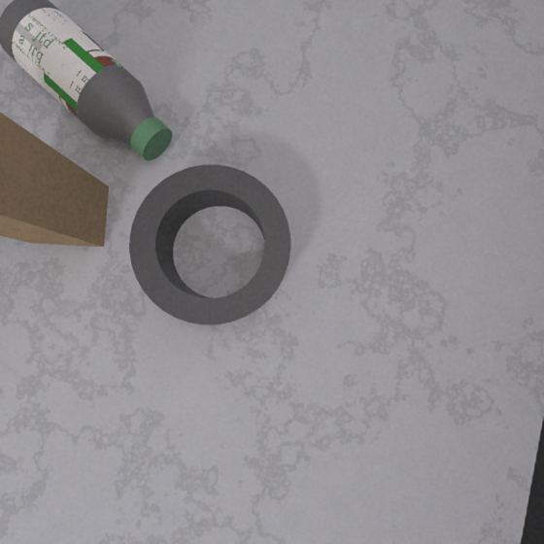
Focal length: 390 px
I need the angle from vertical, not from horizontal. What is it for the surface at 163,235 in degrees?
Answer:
around 0 deg
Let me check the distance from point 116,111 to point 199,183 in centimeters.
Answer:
around 8.1 cm
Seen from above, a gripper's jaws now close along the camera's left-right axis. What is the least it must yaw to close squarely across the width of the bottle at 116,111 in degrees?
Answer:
around 45 deg
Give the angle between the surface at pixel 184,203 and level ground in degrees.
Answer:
around 90 deg
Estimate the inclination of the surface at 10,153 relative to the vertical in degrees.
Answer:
around 0 deg
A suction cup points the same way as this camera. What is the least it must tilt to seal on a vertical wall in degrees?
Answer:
around 86 deg
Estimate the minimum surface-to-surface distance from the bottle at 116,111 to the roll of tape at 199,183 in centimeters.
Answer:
around 3.1 cm
